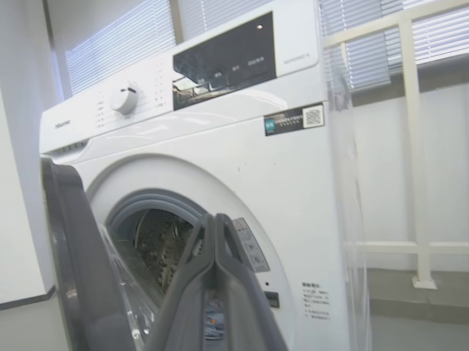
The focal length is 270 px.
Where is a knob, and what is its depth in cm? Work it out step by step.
Location: (123, 101)
Edges: (120, 113), (128, 80)
Span in pixels = sqrt((128 - 120)**2 + (113 - 80)**2) = 34 px
True span ~ 4.7 cm
Distance from the camera = focal length * true span / span in pixels = 270 * 4.7 / 34 = 37.3 cm
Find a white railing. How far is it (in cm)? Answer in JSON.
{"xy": [420, 248], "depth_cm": 92.1}
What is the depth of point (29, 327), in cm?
132.8
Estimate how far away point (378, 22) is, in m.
0.77
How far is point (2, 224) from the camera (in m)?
1.47
